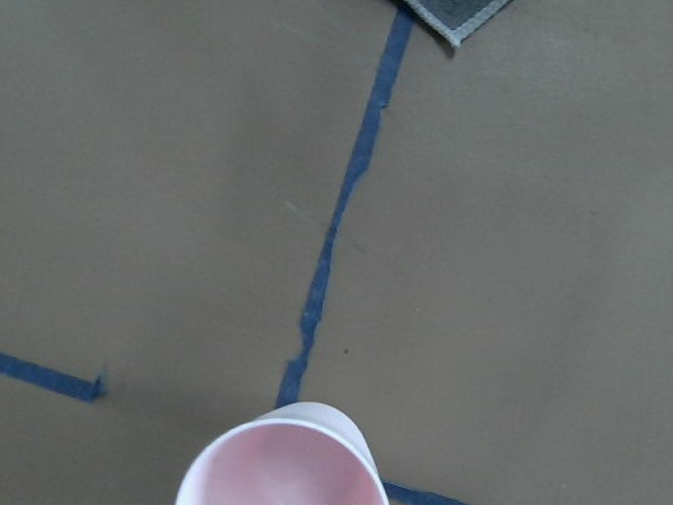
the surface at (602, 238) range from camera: 29.2cm
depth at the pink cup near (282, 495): 27.8cm
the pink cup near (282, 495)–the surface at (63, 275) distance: 15.4cm
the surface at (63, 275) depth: 31.1cm
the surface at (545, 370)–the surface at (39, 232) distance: 26.2cm
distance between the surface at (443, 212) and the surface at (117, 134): 17.1cm
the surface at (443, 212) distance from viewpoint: 29.8cm
